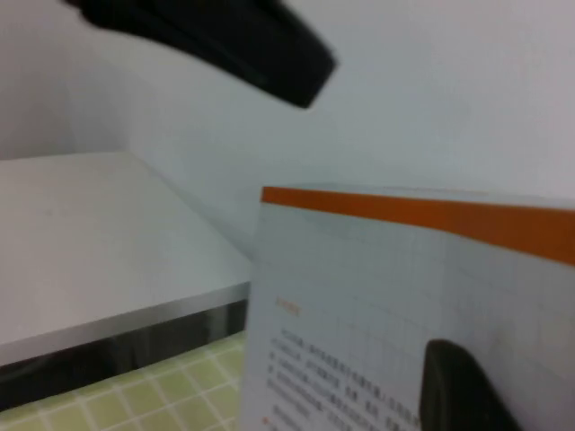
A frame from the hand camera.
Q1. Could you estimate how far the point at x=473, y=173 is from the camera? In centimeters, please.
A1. It's about 50.8 cm away.

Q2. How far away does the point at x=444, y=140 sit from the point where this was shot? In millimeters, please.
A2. Its depth is about 522 mm.

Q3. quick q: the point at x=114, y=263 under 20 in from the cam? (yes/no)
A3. no

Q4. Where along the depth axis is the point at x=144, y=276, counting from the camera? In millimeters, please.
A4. 783 mm from the camera.

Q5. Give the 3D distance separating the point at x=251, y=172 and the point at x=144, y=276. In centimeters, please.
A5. Close to 21.5 cm.

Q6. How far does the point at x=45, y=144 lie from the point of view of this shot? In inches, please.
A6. Around 48.3 in.

